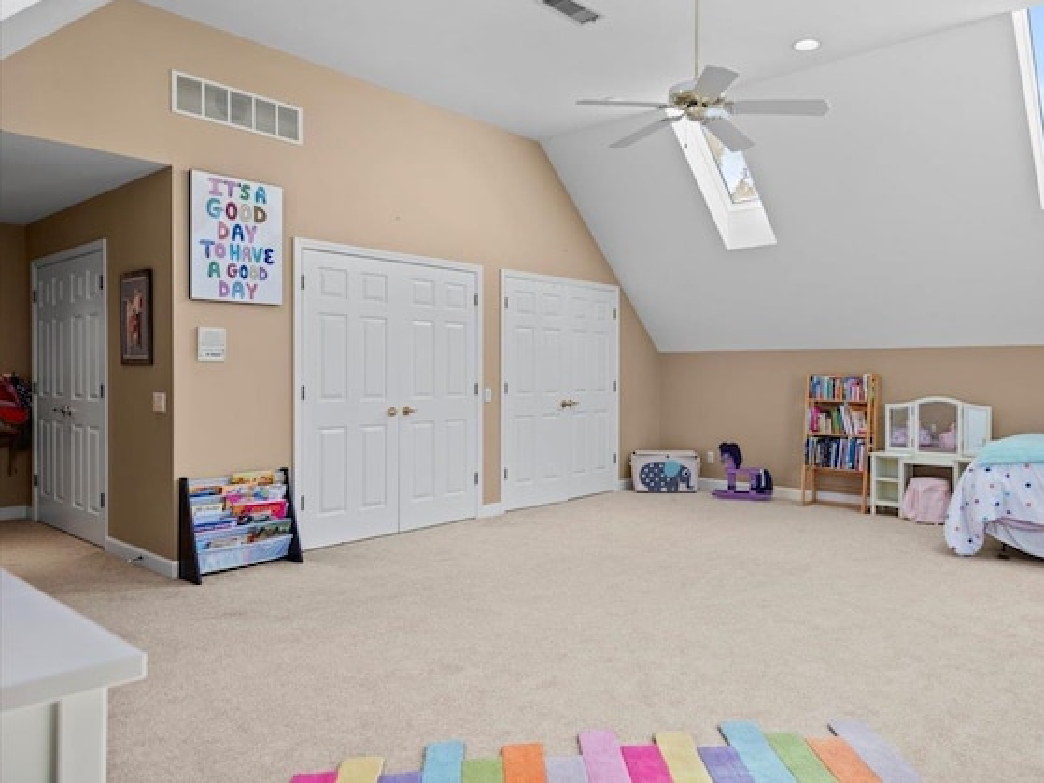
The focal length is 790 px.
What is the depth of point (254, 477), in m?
4.809
